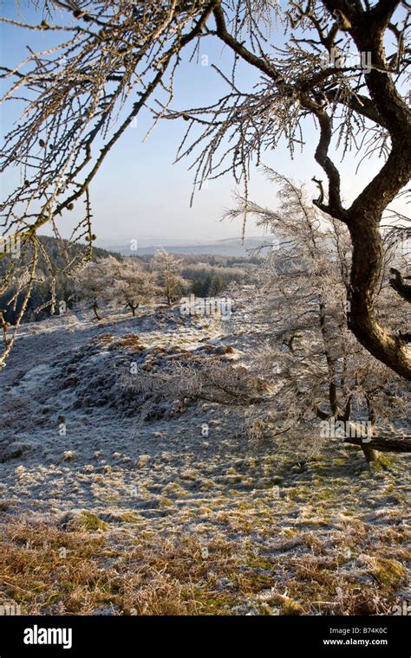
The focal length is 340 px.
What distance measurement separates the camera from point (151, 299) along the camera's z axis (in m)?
37.0

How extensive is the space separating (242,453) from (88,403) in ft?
32.1

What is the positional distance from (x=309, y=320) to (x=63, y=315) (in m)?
43.4

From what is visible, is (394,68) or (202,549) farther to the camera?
(202,549)

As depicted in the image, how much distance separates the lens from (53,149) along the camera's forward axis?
1396 mm

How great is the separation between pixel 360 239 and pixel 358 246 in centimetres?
5

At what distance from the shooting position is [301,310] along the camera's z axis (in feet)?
27.0

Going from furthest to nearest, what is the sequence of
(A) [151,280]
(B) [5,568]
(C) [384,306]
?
(A) [151,280] → (C) [384,306] → (B) [5,568]

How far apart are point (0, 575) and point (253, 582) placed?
3.14 metres

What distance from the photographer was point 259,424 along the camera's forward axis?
35.1ft

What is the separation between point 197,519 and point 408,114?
7.28 m

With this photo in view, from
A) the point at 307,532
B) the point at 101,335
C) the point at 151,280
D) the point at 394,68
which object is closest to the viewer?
the point at 394,68

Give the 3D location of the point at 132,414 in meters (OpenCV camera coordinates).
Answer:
(-3.46, 4.03, 16.25)

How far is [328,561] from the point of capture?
183 inches

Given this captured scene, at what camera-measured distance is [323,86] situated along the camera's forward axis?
2.40m

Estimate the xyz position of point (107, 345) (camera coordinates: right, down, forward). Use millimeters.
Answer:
(-6868, 1129, 24250)

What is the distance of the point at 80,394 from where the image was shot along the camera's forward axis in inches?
747

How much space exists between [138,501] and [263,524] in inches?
146

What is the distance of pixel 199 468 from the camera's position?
1080cm

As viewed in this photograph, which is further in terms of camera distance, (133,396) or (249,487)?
(133,396)

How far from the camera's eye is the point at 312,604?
12.0 feet

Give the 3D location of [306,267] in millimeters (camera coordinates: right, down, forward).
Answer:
(2329, -1409, 7941)

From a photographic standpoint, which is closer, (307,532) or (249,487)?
(307,532)
